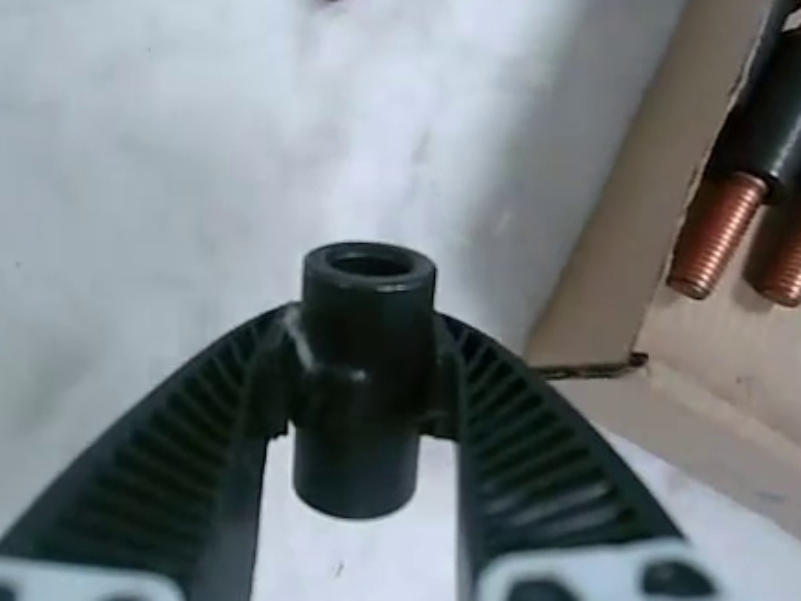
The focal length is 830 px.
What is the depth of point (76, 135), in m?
0.170
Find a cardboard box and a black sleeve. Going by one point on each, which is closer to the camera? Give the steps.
Cardboard box: pixel (607, 265), depth ≈ 15.8 cm
Black sleeve: pixel (366, 300), depth ≈ 11.2 cm
Comparison: 11.2 < 15.8
Answer: black sleeve
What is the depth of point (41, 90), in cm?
17.1
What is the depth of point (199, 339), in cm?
16.5
